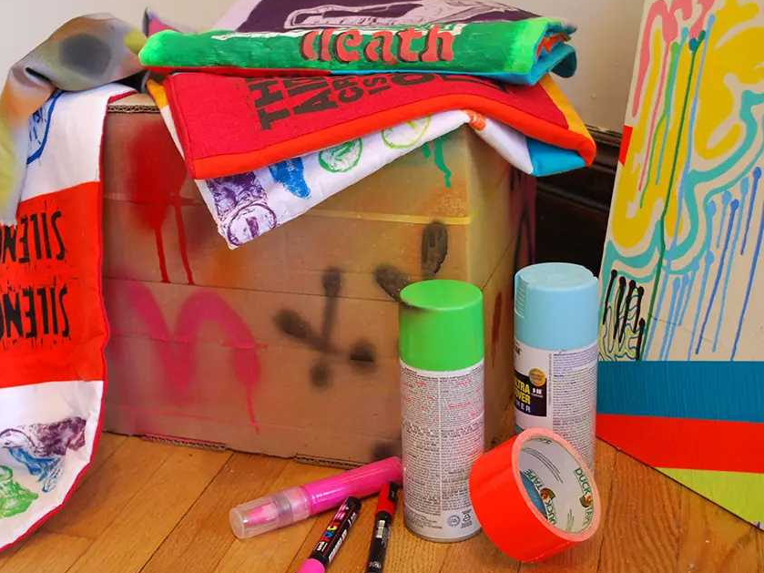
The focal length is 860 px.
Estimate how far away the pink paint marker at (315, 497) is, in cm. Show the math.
Edges: (230, 526), (402, 469)
True size parallel to the image plane: about 15.7 cm
Size in the image = sqrt((402 - 230)^2 + (526 - 469)^2) = 181 px
Depth = focal length * true size / size in the image = 860 * 15.7 / 181 = 74.6 cm
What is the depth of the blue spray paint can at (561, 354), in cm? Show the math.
Edges: (594, 275), (590, 471)
True size parallel to the image plane: about 16.2 cm
Size in the image = sqrt((594 - 590)^2 + (471 - 275)^2) = 196 px
Depth = focal length * true size / size in the image = 860 * 16.2 / 196 = 71.1 cm
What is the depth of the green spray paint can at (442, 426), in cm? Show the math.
Edges: (442, 280), (440, 541)
True size parallel to the image plane: about 20.6 cm
Size in the image = sqrt((442 - 440)^2 + (541 - 280)^2) = 261 px
Depth = focal length * true size / size in the image = 860 * 20.6 / 261 = 67.9 cm
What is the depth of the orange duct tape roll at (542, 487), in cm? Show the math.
Edges: (505, 441), (563, 550)
True size parallel to the image plane: about 9.5 cm
Size in the image = sqrt((563 - 505)^2 + (550 - 441)^2) = 123 px
Depth = focal length * true size / size in the image = 860 * 9.5 / 123 = 66.4 cm
